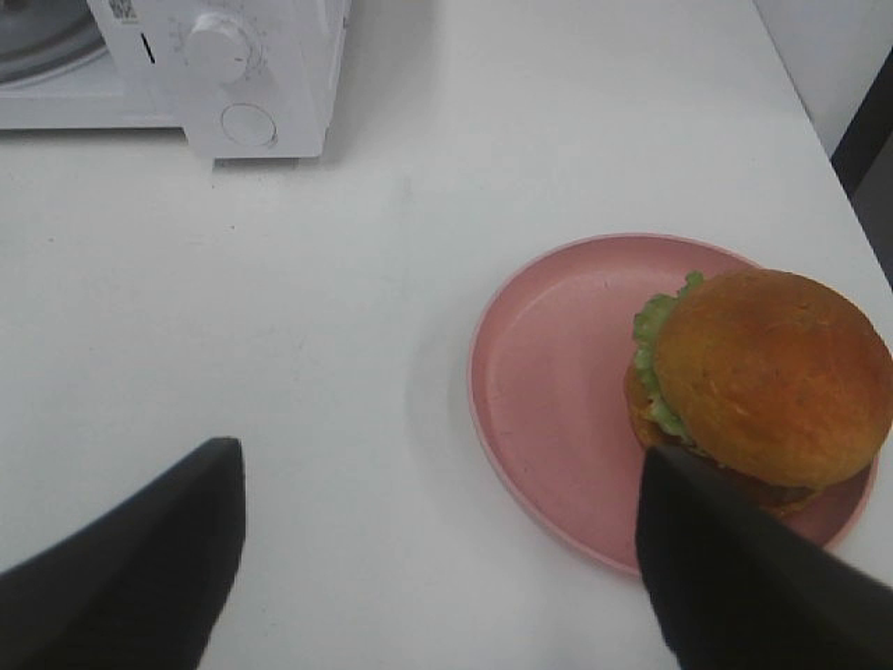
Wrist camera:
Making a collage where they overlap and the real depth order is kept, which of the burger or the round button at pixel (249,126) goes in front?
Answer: the burger
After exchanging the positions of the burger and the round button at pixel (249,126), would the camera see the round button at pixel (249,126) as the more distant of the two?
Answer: no
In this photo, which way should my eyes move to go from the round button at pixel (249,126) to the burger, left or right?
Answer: right
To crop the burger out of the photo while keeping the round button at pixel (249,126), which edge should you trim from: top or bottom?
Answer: bottom
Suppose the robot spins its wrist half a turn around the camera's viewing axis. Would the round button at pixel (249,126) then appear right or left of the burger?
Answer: right
